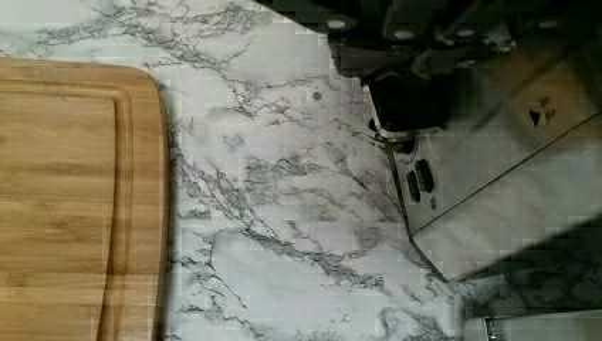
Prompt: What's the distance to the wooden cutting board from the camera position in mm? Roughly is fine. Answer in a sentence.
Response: The wooden cutting board lies at roughly 234 mm from the camera.

